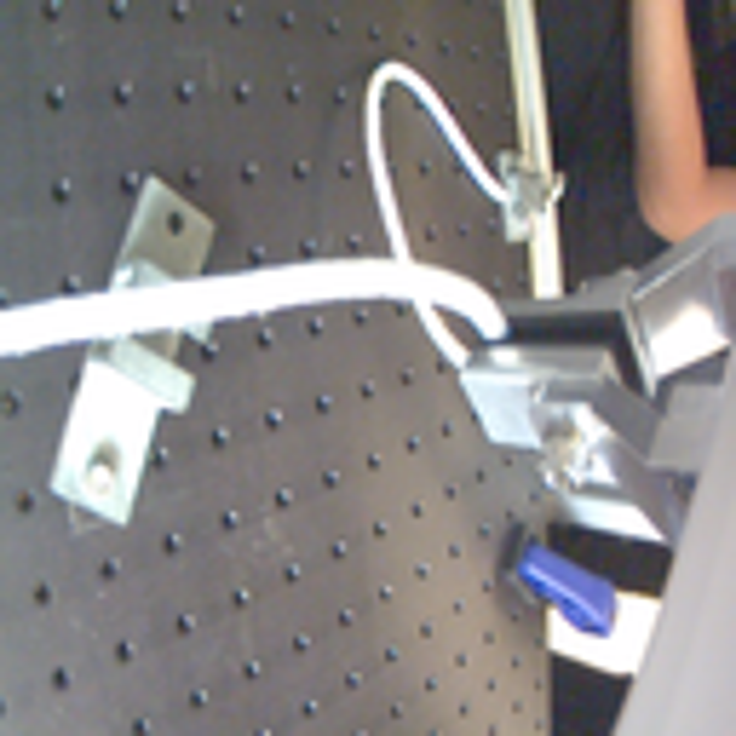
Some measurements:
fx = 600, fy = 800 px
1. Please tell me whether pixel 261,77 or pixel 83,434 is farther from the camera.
Pixel 261,77
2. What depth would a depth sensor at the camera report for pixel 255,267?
23.3 cm
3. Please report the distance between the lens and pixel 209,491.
22.2 cm
